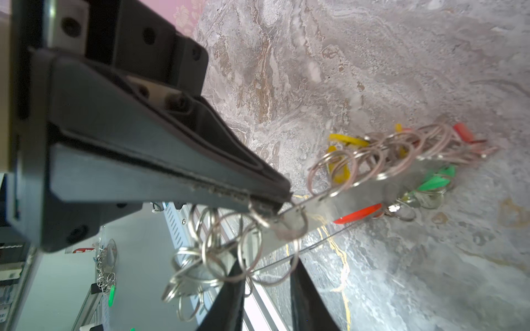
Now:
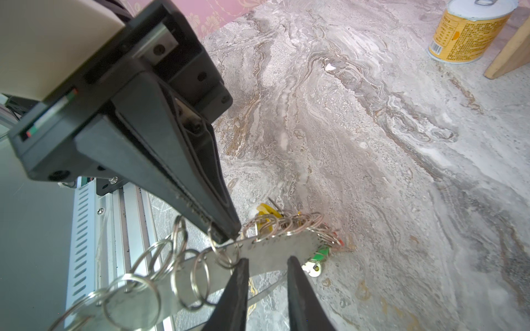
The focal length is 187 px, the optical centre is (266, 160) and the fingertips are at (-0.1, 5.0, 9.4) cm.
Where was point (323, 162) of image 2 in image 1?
[376, 66]
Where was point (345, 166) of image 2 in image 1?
[414, 52]
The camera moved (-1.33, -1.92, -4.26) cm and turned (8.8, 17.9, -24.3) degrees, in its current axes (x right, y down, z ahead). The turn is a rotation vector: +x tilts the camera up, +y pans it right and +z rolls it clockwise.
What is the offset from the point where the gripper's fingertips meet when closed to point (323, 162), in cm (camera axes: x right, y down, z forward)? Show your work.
Match in image 1: (376, 66)
Lens distortion: small, but non-square pixels can throw off triangulation
Depth by eye ≈ 26.3 cm
Right of the camera = (x - centre x) * depth / focal length = (323 - 266) * 26.3 / 187 = 8.0 cm
Down from the camera = (y - centre y) * depth / focal length = (162 - 160) * 26.3 / 187 = 0.3 cm
From the fingertips = (right, down, depth) - fingertips = (8.0, 0.3, 26.3) - (-0.1, 5.0, 9.4) = (8.1, -4.7, 16.9) cm
Between the fingers? no
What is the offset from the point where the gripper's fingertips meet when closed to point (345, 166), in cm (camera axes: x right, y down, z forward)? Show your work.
Match in image 1: (414, 52)
Lens distortion: small, but non-square pixels can throw off triangulation
Depth by eye ≈ 25.2 cm
Right of the camera = (x - centre x) * depth / focal length = (345 - 266) * 25.2 / 187 = 10.6 cm
Down from the camera = (y - centre y) * depth / focal length = (166 - 160) * 25.2 / 187 = 0.8 cm
From the fingertips = (right, down, depth) - fingertips = (10.6, 0.8, 25.2) - (-0.1, 5.0, 9.4) = (10.7, -4.2, 15.8) cm
Between the fingers? no
